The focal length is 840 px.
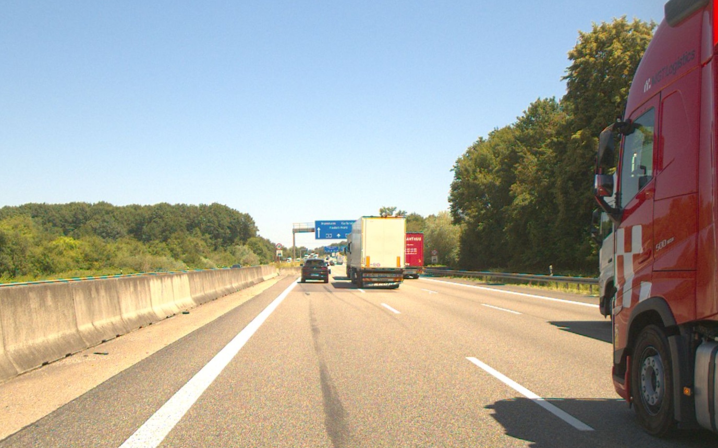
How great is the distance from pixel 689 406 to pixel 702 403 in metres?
0.29

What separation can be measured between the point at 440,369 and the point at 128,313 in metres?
9.24

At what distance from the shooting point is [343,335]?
17.5 metres

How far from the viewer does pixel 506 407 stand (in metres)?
8.95

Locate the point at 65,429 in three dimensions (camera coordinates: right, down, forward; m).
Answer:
(-2.64, 1.76, 7.43)

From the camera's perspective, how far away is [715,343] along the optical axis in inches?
257

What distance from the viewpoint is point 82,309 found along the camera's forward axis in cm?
1507

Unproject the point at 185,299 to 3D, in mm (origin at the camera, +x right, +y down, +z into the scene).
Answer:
(-5646, 2336, 27125)

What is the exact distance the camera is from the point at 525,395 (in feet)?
31.9

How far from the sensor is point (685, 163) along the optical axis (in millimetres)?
7216

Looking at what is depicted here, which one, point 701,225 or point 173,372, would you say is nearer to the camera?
point 701,225

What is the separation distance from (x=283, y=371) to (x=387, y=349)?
3494 mm

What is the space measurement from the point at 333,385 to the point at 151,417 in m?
3.02

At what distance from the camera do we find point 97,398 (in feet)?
29.9

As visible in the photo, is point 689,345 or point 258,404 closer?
point 689,345

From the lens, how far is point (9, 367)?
10914 mm

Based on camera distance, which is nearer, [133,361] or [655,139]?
[655,139]

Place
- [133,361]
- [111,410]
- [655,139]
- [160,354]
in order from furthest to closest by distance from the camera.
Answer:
1. [160,354]
2. [133,361]
3. [111,410]
4. [655,139]

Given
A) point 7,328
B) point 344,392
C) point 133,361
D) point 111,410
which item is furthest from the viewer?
point 133,361

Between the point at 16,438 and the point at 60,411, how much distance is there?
127 cm

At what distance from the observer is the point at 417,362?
12896mm

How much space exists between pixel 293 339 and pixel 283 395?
6736 millimetres

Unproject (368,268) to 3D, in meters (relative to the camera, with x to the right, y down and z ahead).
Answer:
(0.53, 2.36, 47.10)
